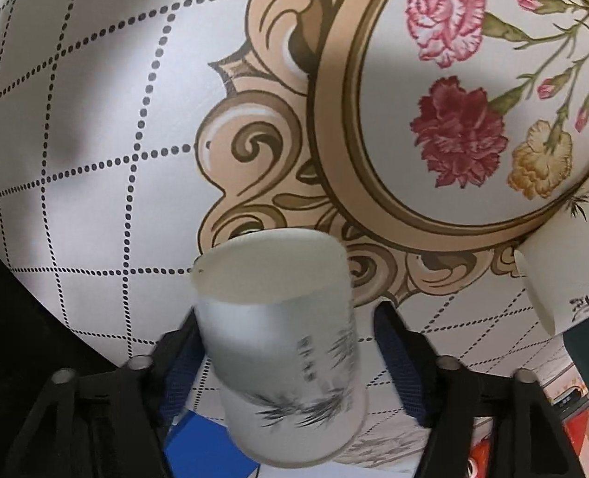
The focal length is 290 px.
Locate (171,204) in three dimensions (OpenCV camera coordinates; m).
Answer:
(-0.051, -0.014, 0.110)

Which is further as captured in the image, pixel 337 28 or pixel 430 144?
pixel 430 144

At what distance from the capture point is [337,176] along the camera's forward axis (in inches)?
3.99

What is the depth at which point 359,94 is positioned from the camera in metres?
0.083

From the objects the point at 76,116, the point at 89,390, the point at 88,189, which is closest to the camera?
the point at 89,390

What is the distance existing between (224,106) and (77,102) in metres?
0.067

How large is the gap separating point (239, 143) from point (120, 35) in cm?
6.4

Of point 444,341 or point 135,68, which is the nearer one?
point 135,68

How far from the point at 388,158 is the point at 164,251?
10.5cm

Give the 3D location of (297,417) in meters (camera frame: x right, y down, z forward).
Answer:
(0.001, 0.061, 0.084)

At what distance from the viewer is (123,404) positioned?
54 mm

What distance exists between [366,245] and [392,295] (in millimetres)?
36

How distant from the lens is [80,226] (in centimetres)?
11.7

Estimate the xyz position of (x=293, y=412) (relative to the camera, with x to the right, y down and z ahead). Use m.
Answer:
(0.000, 0.058, 0.083)

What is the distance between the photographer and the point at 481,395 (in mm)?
62

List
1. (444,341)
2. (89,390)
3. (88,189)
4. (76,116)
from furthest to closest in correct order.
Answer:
(444,341) → (88,189) → (76,116) → (89,390)

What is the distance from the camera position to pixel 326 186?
104 mm

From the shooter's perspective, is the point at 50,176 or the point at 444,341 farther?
the point at 444,341

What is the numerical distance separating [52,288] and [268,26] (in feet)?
0.689

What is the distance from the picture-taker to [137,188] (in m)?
0.106

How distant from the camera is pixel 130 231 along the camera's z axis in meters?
0.118

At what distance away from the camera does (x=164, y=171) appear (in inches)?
3.99

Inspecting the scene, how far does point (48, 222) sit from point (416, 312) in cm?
21.3
